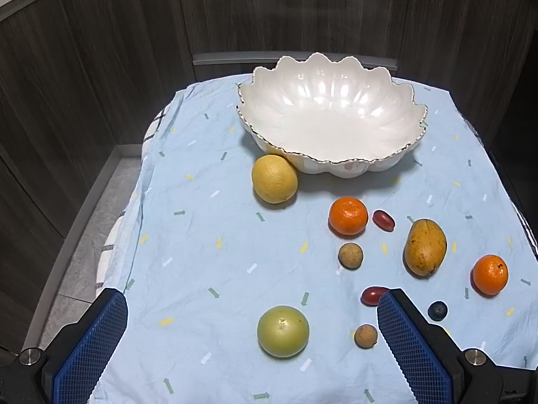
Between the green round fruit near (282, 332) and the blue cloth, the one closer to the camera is the green round fruit.
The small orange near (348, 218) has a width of 5 centimetres.
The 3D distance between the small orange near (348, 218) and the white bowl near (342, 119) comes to 22 centimetres.
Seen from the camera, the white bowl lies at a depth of 49 centimetres.
